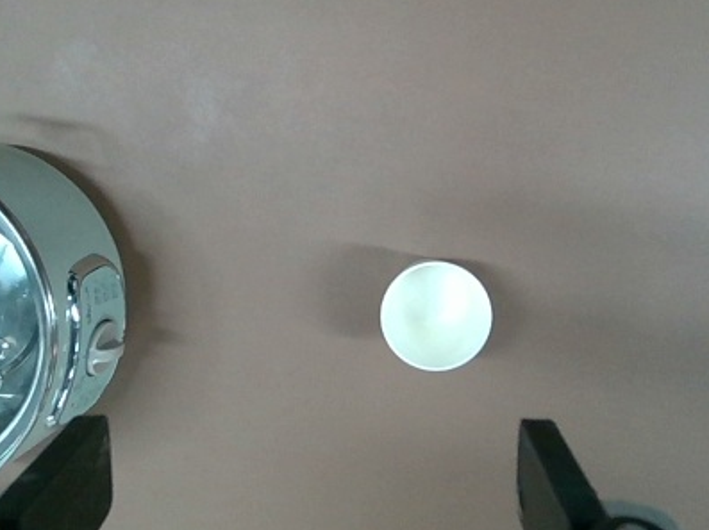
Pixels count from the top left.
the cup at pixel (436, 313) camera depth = 494 millimeters
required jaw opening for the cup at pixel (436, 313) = 77 millimeters
